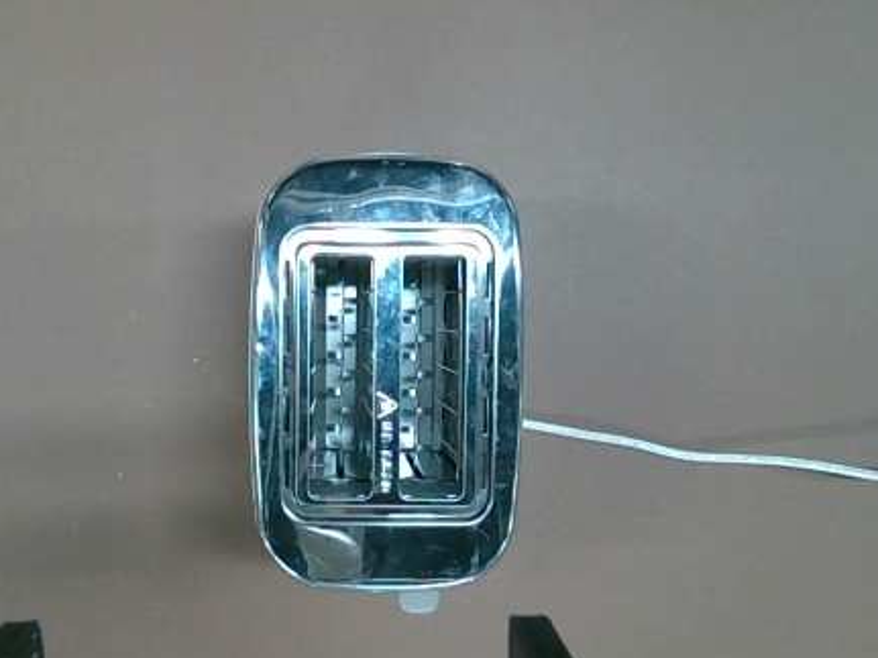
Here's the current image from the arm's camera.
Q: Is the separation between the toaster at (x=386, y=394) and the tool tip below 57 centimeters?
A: Yes.
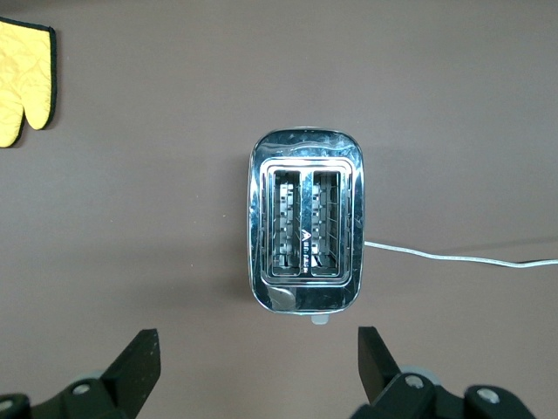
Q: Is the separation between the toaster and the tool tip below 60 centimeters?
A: Yes.
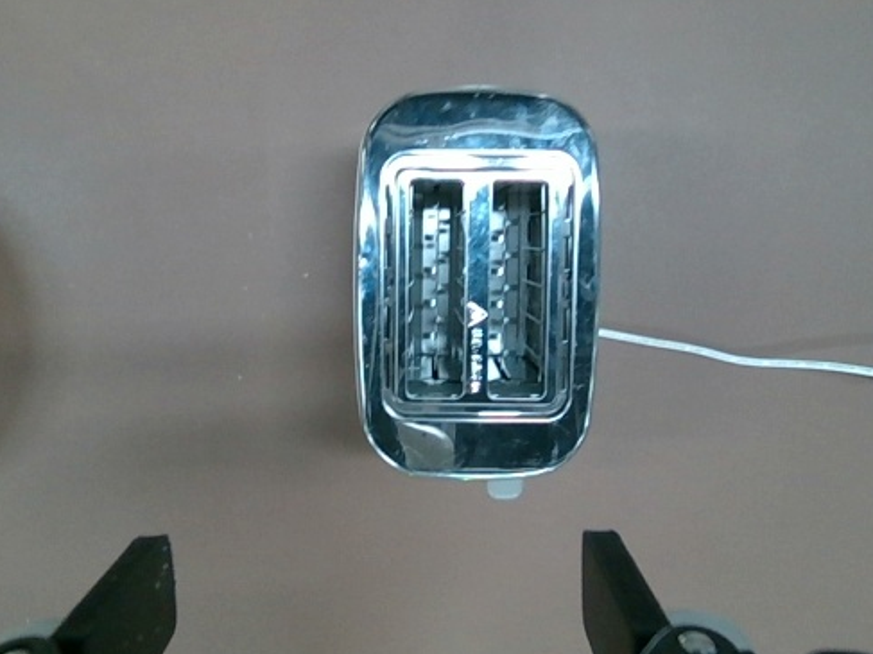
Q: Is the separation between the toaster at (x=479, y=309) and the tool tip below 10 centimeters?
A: No.
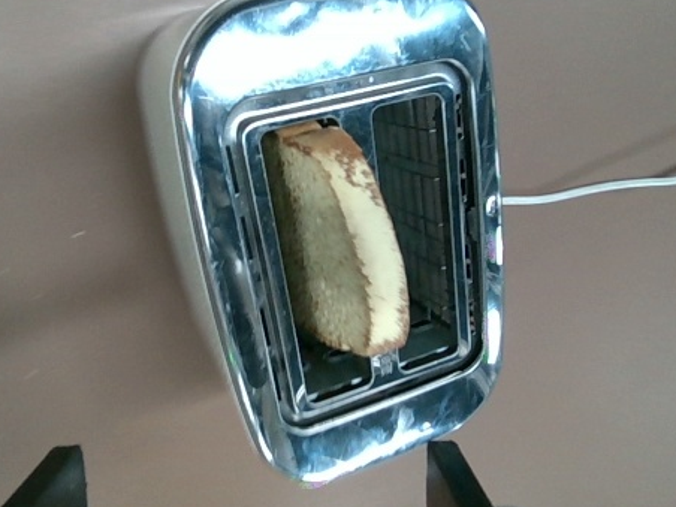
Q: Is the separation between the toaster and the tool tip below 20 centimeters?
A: Yes.
